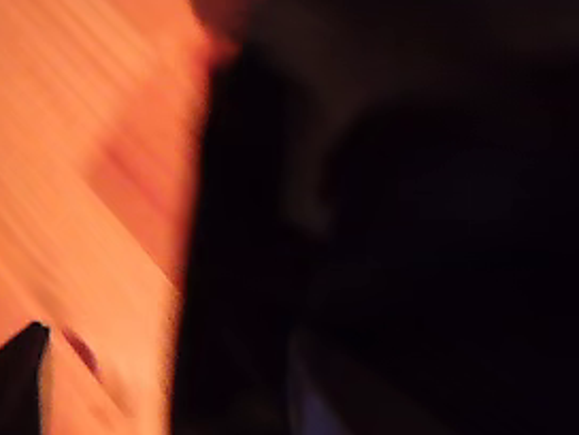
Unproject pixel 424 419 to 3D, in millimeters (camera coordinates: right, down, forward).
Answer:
(14, 21, 106)

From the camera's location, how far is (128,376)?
278 millimetres

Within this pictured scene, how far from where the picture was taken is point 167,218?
0.857ft

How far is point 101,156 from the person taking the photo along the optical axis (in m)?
0.271

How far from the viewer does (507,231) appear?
0.194 metres

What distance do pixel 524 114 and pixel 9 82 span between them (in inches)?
6.43

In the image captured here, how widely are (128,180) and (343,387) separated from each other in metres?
0.166

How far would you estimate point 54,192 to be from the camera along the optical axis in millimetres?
284

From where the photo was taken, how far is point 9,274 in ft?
0.986

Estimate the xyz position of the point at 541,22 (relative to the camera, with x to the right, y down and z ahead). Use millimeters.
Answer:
(46, -36, 185)

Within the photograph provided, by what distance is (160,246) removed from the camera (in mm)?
264

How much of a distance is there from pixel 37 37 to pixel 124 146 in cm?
4.6

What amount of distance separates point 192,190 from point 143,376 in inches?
2.33

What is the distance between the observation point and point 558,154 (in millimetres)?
188

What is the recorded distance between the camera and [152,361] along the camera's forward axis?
10.72 inches

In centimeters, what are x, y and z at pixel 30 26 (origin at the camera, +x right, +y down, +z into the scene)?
(-7.6, -5.7, 27.7)
